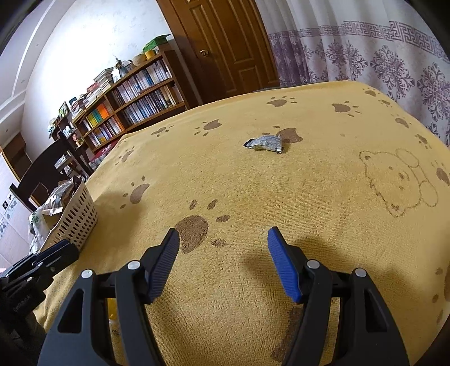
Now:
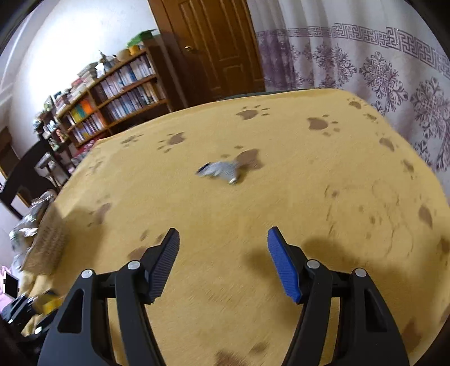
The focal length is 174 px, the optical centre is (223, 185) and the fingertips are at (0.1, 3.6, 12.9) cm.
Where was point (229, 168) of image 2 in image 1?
[275, 140]
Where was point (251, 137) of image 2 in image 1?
[285, 119]
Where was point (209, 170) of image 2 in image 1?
[255, 142]
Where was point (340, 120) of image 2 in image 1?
[359, 105]
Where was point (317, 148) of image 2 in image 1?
[345, 125]
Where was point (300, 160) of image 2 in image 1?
[333, 134]
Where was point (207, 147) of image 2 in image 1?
[246, 129]
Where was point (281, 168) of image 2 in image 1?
[319, 141]
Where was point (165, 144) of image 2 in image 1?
[201, 130]
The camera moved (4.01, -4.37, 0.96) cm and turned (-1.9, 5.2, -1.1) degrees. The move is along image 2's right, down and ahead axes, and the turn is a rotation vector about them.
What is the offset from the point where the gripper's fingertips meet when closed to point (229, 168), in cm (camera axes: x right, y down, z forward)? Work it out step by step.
Same point in image 1: (275, 140)
Lens distortion: too large to triangulate
Estimated depth ~ 20.4 cm
Right of the camera = (x - centre x) * depth / focal length = (229 - 223) * 20.4 / 174 = 0.7 cm
Down from the camera = (y - centre y) * depth / focal length = (168 - 185) * 20.4 / 174 = -2.0 cm
Offset = (right, down, depth) - fingertips = (0.7, -2.0, 20.4) - (0.1, 3.6, 12.9) = (0.6, -5.6, 7.5) cm
Between the fingers? no
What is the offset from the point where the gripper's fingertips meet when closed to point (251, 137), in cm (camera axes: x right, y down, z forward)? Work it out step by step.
Same point in image 1: (285, 119)
Lens distortion: too large to triangulate
Estimated depth ~ 25.7 cm
Right of the camera ~ 4.3 cm
Down from the camera ~ -7.3 cm
Offset = (right, down, depth) - fingertips = (4.3, -7.3, 25.7) - (0.1, 3.6, 12.9) = (4.2, -10.9, 12.8) cm
Between the fingers? no
